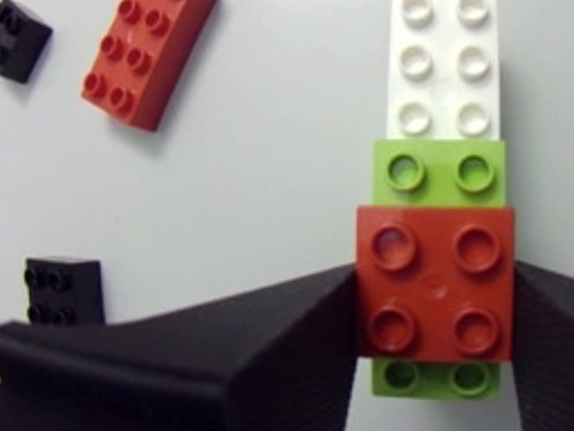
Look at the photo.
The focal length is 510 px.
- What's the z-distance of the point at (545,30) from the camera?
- About 15.5cm.
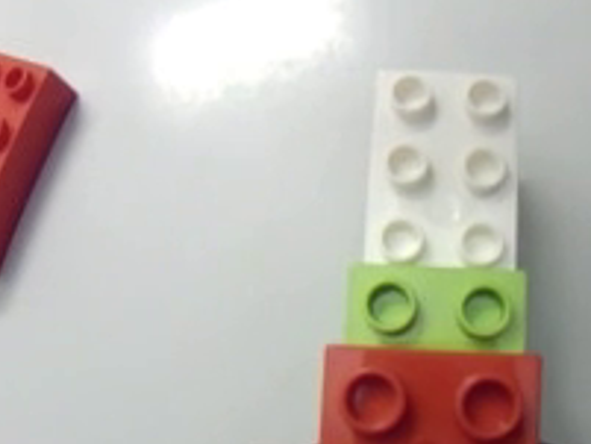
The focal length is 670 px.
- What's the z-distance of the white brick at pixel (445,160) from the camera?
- About 13.3cm.
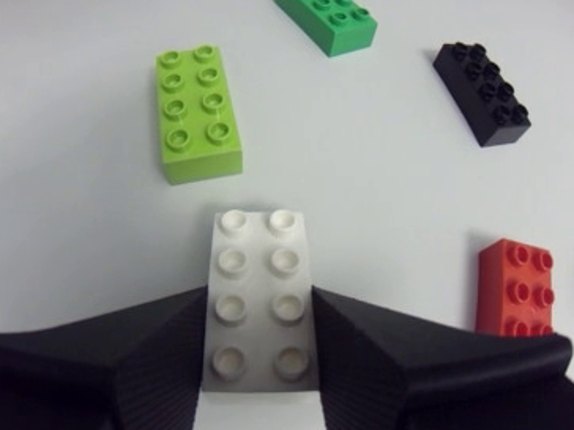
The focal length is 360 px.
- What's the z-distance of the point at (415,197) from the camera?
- About 15.7cm.
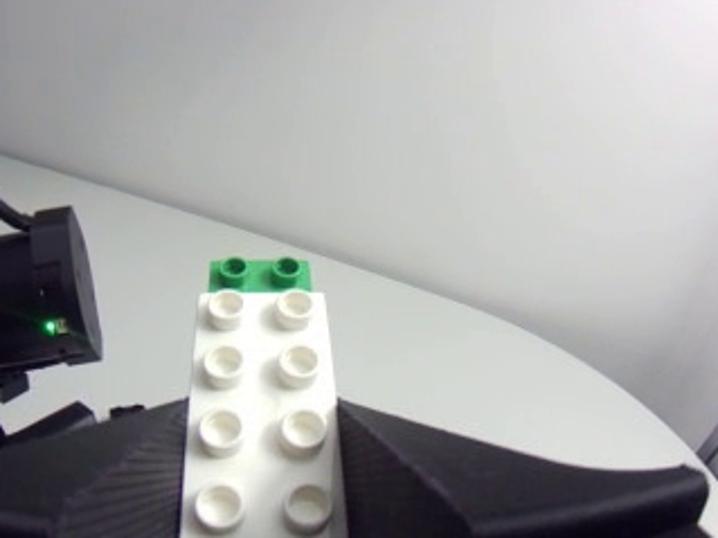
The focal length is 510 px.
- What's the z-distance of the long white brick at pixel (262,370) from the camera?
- About 11.4cm.
